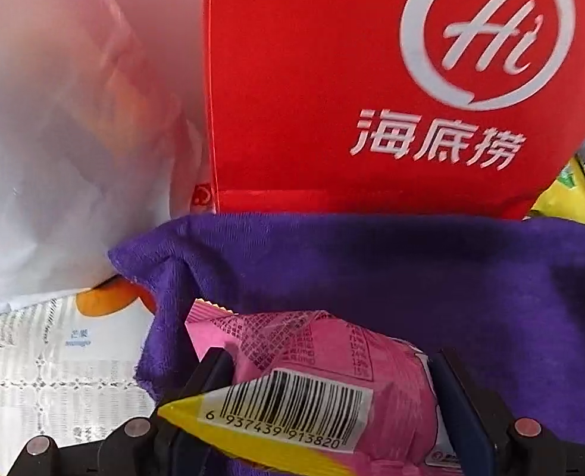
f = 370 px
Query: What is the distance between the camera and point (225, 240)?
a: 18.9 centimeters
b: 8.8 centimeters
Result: a
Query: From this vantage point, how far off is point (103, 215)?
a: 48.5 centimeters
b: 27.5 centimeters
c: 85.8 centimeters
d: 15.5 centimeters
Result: d
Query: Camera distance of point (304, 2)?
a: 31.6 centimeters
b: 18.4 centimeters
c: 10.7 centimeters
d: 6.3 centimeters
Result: c
